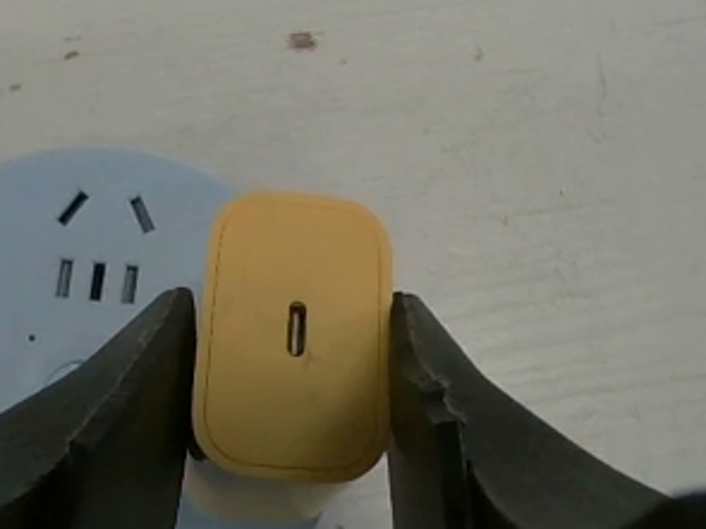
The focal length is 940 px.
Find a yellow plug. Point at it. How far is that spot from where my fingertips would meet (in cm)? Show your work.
Where the fingertips would meet: pixel (288, 319), depth ≈ 14.9 cm
Yellow plug: pixel (297, 271), depth ≈ 13.3 cm
Forward = object depth - fingertip depth = 13.3 - 14.9 = -1.6 cm
Right of the fingertips ≈ 0.2 cm
Down from the fingertips ≈ -0.9 cm
Total distance = sqrt(forward^2 + right^2 + down^2) = sqrt((-1.6)^2 + 0.2^2 + (-0.9)^2) = 1.8 cm
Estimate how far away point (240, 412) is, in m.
0.125
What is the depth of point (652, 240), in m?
0.225
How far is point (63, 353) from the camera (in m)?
0.170
